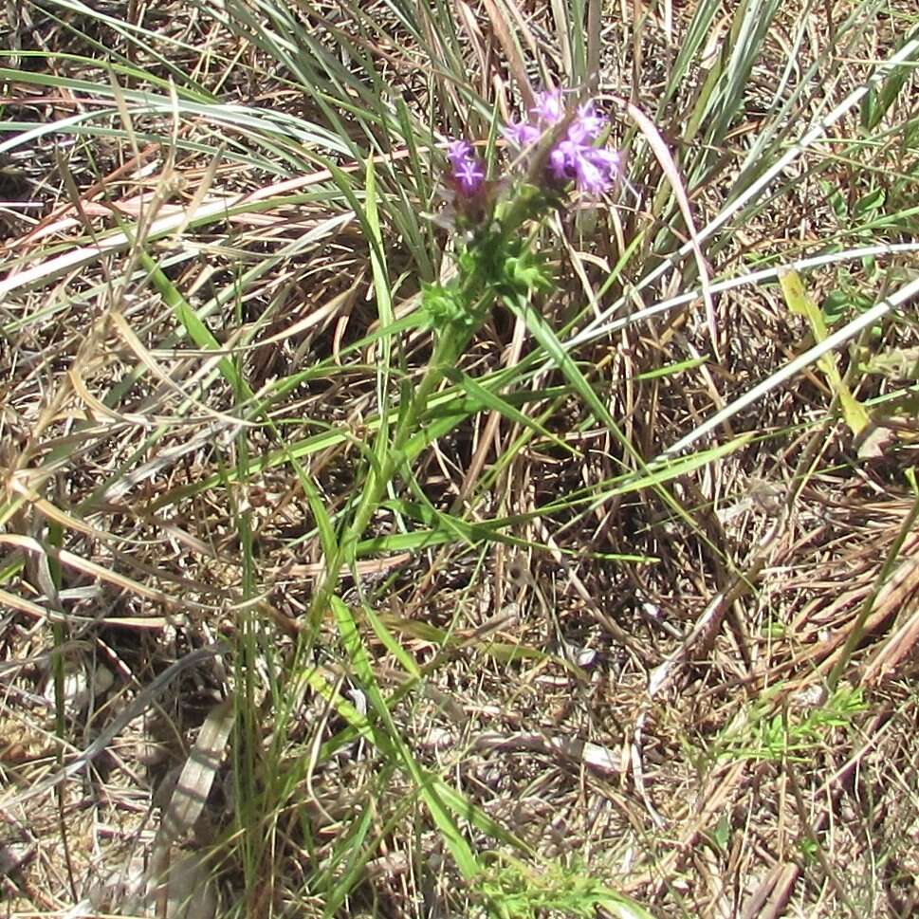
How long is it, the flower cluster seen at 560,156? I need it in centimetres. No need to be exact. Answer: 5cm
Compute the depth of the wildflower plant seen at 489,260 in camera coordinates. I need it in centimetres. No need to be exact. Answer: 47cm
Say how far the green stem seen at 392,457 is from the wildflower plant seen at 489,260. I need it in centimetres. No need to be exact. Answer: 9cm
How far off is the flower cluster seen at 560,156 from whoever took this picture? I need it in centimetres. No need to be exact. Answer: 45cm
